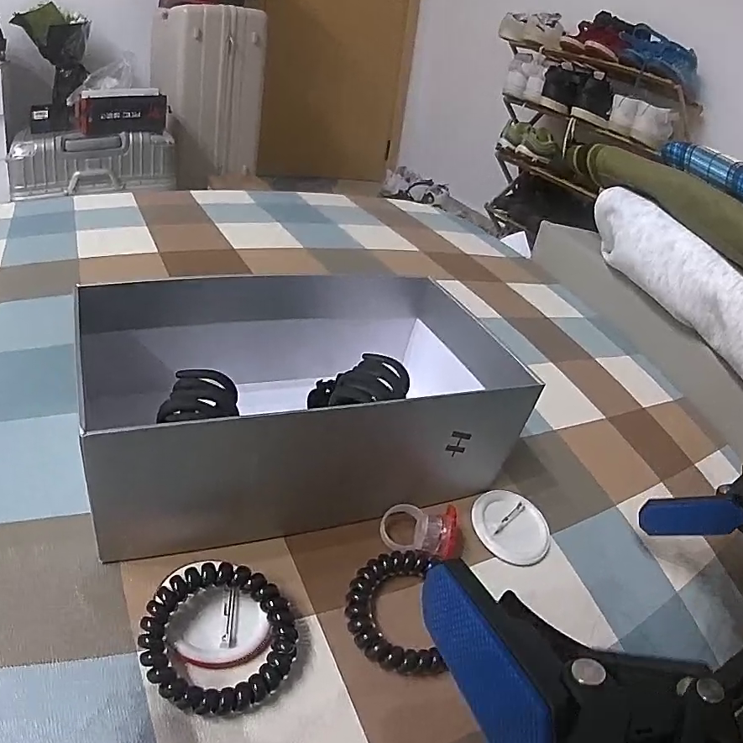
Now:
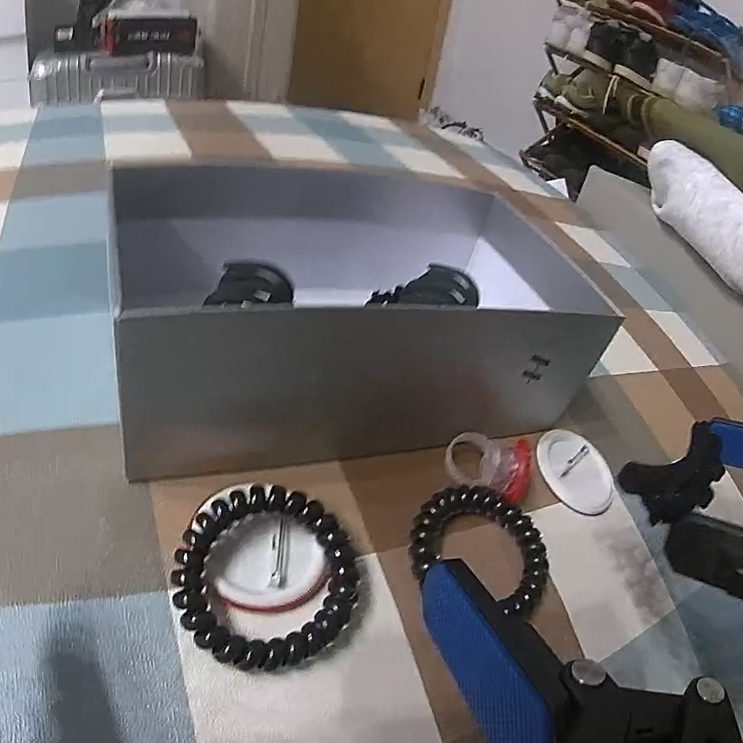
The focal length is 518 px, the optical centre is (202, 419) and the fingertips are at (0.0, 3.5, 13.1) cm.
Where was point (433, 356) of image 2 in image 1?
[362, 444]
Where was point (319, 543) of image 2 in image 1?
[262, 609]
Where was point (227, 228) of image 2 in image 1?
[182, 333]
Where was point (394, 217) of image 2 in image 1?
[334, 311]
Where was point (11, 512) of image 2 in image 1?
[4, 590]
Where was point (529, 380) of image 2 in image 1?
[454, 453]
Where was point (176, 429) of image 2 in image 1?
[139, 519]
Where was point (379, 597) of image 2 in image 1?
[319, 651]
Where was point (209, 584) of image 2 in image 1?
[170, 645]
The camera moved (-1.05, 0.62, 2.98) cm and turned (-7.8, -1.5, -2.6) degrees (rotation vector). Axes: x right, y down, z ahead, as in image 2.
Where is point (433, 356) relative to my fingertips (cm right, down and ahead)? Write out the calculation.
Same point in image 1: (362, 444)
Lens distortion: too large to triangulate
Depth ≈ 13.9 cm
Right of the camera ≈ 6.7 cm
Down from the camera ≈ -1.8 cm
Offset = (right, down, depth) − fingertips = (6.7, -1.8, 13.9) − (0.0, 3.5, 13.1) = (6.7, -5.3, 0.8) cm
Between the fingers? no
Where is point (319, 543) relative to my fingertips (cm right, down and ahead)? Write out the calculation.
Same point in image 1: (262, 609)
Lens distortion: small
With the camera's turn undone = (262, 609) rotated by (7.8, 1.5, 2.6) degrees = (266, 536)
Disparity in x = 266 − 319 = -53 px
Pixels from centre = 266 − 202 = 64 px
Depth = (focal length × move right − pixels from centre × move ahead) ÷ disparity = (518 × (-1.05) − 64 × 2.98) ÷ (-53) = (-543.9 − 190.72) ÷ (-53) = -734.62 ÷ (-53) = 13.9 cm
Right of the camera ≈ 3.3 cm
Down from the camera ≈ 3.5 cm
Offset = (right, down, depth) − fingertips = (3.3, 3.5, 13.9) − (0.0, 3.5, 13.1) = (3.3, 0.0, 0.8) cm
Between the fingers? maybe
